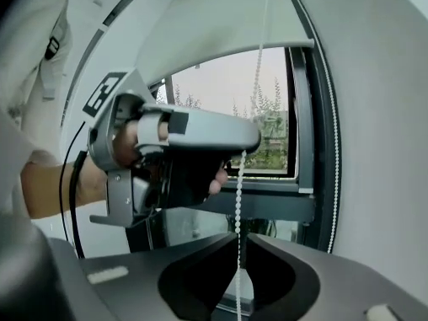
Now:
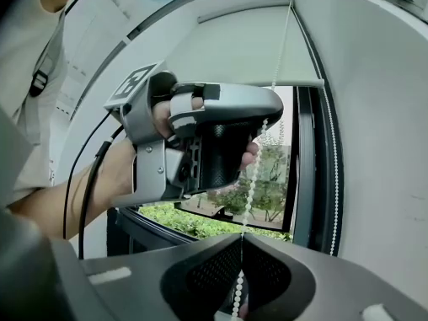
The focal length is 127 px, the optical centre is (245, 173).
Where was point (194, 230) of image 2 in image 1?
hidden
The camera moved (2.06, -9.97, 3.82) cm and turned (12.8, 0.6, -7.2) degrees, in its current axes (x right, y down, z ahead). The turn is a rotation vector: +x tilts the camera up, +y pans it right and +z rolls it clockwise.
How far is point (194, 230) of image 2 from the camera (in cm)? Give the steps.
Match in image 1: hidden, so can't triangulate
Depth by eye: about 78.4 cm
